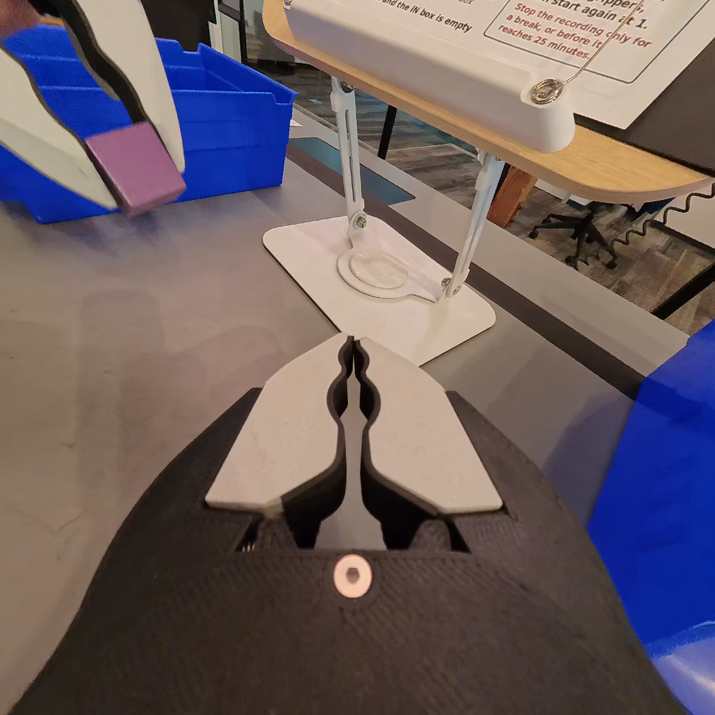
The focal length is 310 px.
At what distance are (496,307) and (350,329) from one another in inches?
6.88

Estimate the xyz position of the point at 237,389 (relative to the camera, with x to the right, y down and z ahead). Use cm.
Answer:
(-8.2, 2.3, 21.3)

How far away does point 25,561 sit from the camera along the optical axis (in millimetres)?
136

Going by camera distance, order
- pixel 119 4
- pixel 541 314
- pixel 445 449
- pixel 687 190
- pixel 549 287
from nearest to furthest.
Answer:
pixel 445 449 → pixel 119 4 → pixel 687 190 → pixel 541 314 → pixel 549 287

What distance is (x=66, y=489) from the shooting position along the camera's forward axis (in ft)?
0.51

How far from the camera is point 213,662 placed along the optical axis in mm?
41

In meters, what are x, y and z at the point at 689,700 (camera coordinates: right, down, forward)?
(0.162, 0.168, 0.155)

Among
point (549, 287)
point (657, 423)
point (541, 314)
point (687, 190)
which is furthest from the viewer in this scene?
point (549, 287)

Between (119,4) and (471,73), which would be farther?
(471,73)

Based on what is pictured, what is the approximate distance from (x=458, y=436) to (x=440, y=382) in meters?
0.18

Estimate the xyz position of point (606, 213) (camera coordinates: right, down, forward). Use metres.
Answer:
(2.552, -1.473, 3.263)

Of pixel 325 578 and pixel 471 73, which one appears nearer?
pixel 325 578

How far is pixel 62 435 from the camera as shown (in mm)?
172

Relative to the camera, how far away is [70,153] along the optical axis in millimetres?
113

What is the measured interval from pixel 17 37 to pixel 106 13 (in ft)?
1.28

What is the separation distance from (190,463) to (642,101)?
0.22m

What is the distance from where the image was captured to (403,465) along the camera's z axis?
0.07 metres

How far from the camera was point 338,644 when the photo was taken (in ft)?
0.14

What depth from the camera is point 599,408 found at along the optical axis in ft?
0.89

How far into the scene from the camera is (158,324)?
0.770 ft

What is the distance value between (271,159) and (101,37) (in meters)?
0.30

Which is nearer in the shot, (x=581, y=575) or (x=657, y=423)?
(x=581, y=575)
